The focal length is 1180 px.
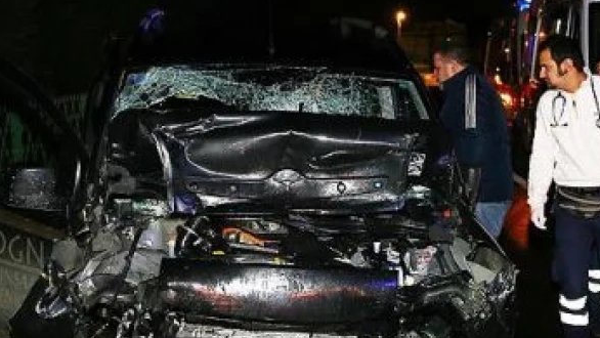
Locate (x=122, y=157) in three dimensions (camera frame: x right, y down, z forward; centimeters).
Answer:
(-77, -5, 528)

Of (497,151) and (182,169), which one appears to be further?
(497,151)

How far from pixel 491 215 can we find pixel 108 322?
3.22 meters

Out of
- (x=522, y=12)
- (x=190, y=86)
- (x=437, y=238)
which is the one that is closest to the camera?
(x=437, y=238)

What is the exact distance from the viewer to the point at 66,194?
5.07m

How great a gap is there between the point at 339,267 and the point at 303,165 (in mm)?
808

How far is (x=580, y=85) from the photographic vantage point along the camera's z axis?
6.14m

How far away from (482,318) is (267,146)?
1.19 m

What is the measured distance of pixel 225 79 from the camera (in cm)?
621

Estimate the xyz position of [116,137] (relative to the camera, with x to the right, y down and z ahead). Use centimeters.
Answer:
(-79, -13, 521)

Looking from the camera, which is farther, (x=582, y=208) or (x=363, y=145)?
(x=582, y=208)

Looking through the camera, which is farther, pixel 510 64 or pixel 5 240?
pixel 510 64

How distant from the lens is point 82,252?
469 cm

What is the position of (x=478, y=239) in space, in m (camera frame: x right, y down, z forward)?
(0.74, 0.29, 4.89)

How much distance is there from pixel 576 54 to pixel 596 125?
383mm

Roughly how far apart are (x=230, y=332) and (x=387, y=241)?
2.54ft

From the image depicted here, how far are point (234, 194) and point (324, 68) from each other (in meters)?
1.21

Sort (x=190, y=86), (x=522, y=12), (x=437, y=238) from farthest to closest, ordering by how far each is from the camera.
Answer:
(x=522, y=12) > (x=190, y=86) > (x=437, y=238)

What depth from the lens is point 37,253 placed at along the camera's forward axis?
498cm

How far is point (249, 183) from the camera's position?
514 centimetres

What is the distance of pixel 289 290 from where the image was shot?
4.32m

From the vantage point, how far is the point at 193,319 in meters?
4.42

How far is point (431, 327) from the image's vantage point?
14.8 feet
